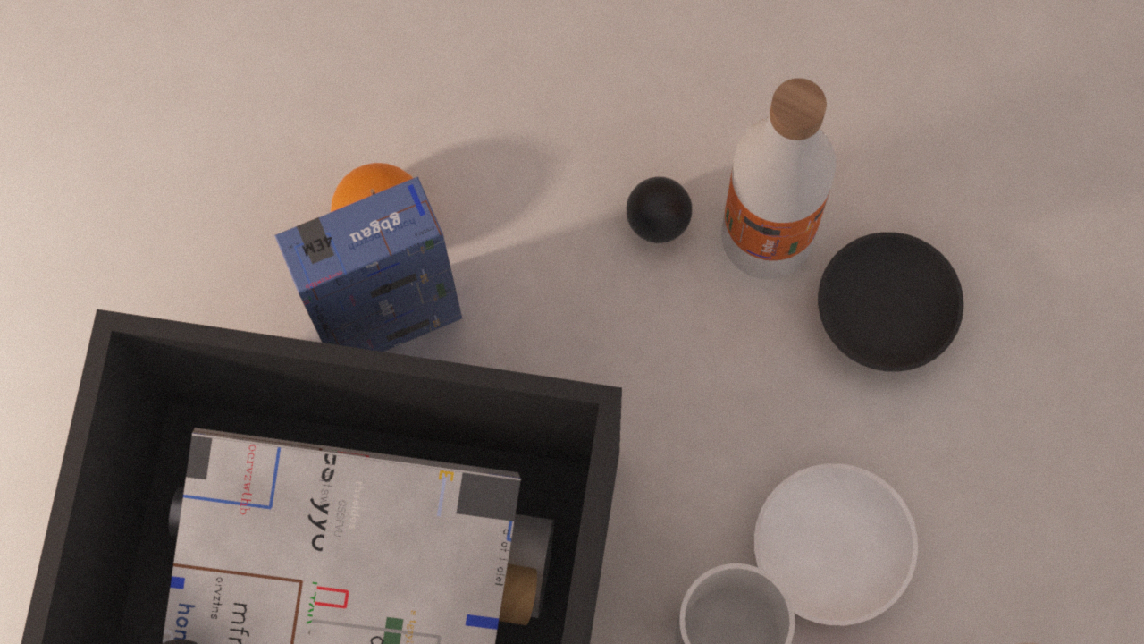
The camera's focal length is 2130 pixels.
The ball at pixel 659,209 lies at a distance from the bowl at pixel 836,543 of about 0.24 m.
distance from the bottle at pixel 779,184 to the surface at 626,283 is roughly 0.18 m
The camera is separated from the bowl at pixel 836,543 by 1.33 m.
